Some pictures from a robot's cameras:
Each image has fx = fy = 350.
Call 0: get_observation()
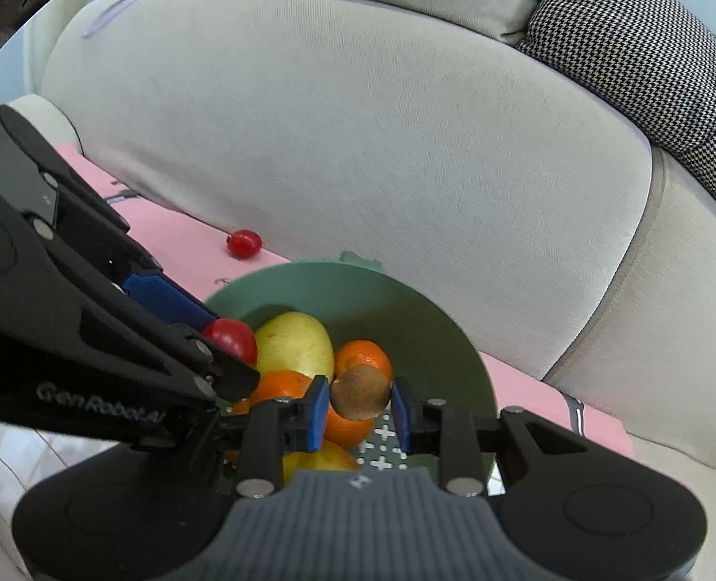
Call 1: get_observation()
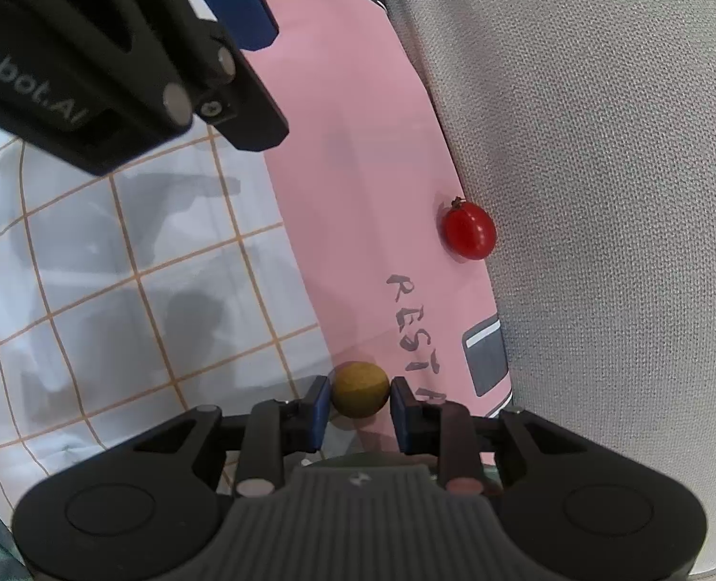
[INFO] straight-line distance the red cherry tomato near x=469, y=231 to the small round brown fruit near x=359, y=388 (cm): 10.1
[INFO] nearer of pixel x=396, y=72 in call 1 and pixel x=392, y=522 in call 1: pixel x=392, y=522 in call 1
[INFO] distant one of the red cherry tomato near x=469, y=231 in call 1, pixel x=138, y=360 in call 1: red cherry tomato near x=469, y=231 in call 1
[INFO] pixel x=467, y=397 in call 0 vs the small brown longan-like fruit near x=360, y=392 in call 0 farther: pixel x=467, y=397 in call 0
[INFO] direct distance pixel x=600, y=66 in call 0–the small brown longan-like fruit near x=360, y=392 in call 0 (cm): 35.3
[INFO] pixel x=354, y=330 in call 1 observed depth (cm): 15.5
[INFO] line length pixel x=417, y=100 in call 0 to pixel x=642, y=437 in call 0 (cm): 46.0
